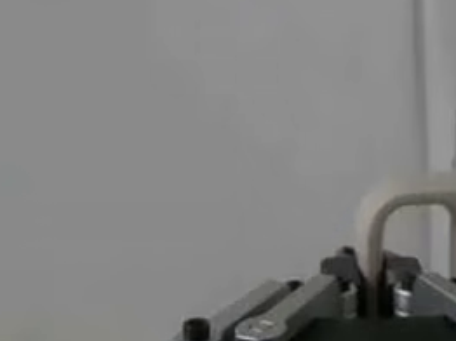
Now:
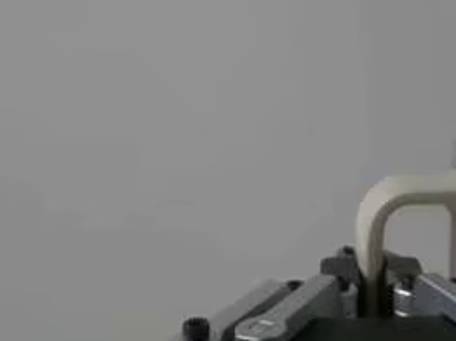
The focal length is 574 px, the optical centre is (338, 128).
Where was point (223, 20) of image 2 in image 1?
out of view
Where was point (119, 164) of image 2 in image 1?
out of view
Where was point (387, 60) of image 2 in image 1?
[11, 98]
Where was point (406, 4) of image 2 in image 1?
[26, 35]
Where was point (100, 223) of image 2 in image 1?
out of view
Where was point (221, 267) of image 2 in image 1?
out of view
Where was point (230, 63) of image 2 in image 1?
out of view
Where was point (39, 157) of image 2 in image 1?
out of view
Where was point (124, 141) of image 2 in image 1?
out of view
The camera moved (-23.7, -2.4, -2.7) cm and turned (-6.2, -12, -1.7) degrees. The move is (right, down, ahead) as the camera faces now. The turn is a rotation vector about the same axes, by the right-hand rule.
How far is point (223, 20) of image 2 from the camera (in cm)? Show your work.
Match in image 1: out of view, so can't triangulate
Depth ≈ 61.4 cm
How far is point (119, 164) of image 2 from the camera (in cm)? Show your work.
Match in image 1: out of view, so can't triangulate
Depth ≈ 68.8 cm
